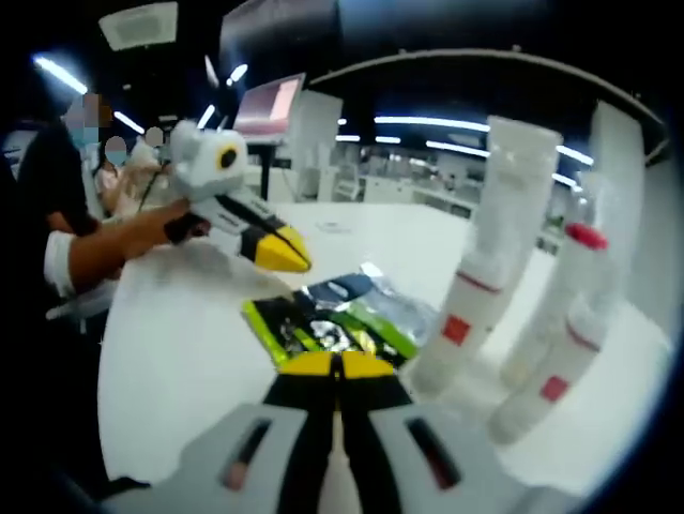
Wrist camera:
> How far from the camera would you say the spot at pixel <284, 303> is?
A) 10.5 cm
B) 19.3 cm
B)
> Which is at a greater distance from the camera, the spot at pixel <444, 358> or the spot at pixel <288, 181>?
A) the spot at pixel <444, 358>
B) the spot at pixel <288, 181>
B)
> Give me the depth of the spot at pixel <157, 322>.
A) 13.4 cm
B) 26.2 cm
A)
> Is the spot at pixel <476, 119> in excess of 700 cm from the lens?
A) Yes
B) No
B)
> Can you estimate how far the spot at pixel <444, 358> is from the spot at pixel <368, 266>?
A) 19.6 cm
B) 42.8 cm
A)
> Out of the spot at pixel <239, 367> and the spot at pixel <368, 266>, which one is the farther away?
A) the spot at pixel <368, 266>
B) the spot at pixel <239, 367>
A)
